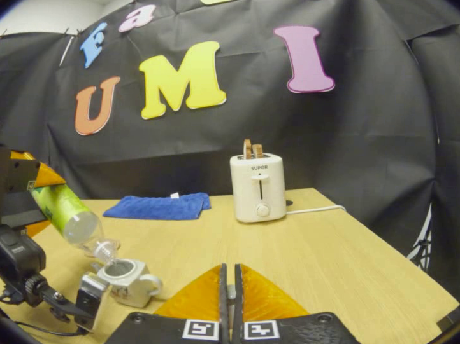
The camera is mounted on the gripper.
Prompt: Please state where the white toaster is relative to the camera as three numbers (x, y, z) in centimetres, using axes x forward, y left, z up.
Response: (43.9, -5.4, -1.8)

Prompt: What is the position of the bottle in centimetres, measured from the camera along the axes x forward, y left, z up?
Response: (17.5, 19.6, -5.9)

